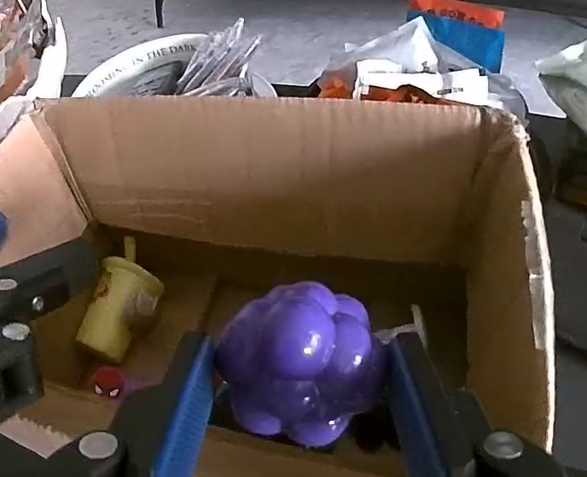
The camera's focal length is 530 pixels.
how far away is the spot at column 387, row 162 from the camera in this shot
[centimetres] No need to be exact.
21
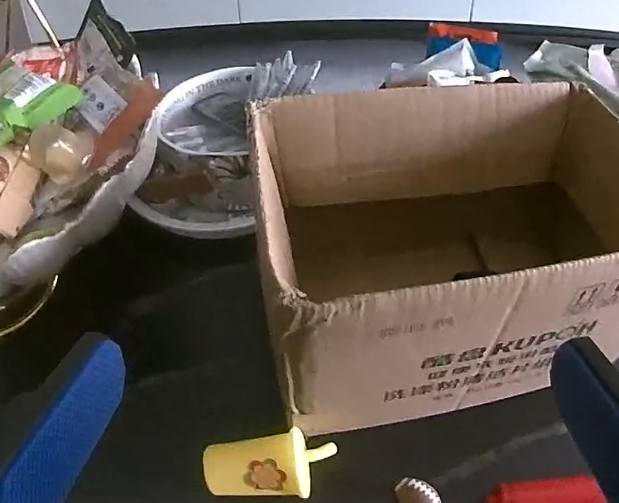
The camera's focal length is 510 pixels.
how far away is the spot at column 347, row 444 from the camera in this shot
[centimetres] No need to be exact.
31
